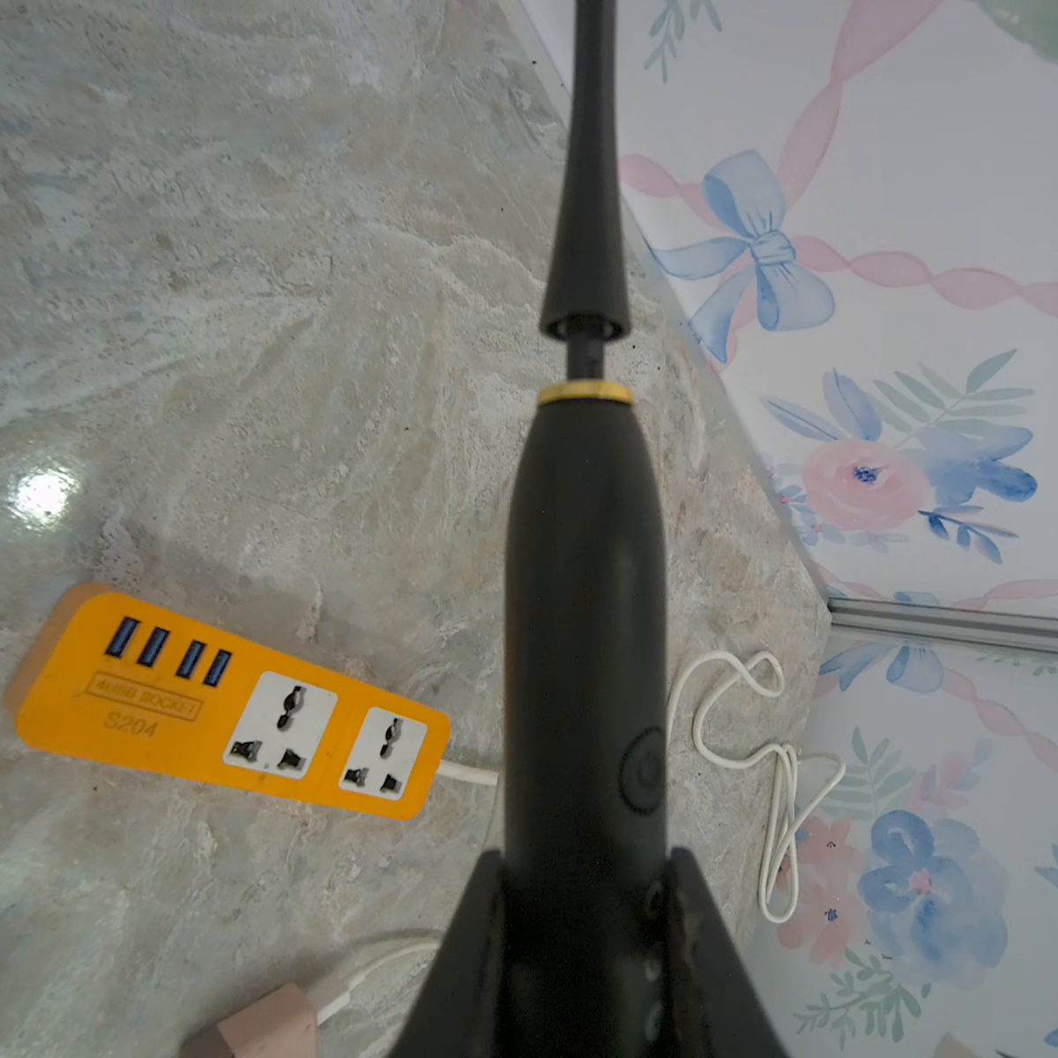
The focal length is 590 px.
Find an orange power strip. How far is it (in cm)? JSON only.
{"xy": [137, 689], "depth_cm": 20.0}
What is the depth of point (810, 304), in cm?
46.4
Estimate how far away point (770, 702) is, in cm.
63.9
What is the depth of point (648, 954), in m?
0.078
